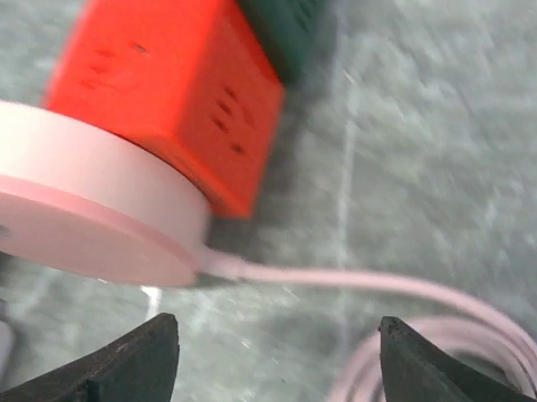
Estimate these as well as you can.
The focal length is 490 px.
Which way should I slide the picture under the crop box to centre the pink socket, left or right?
right
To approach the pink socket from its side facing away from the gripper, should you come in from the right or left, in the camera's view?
left
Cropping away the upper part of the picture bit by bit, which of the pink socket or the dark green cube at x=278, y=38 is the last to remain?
the pink socket
